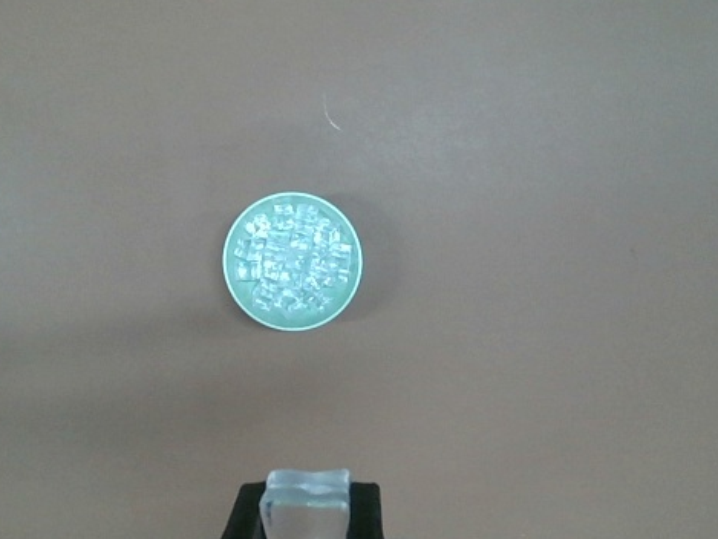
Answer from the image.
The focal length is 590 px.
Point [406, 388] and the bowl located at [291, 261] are 19 centimetres apart.
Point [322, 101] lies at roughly 61 centimetres from the camera.
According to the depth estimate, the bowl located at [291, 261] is 59 centimetres from the camera.
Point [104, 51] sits 59 centimetres from the camera.
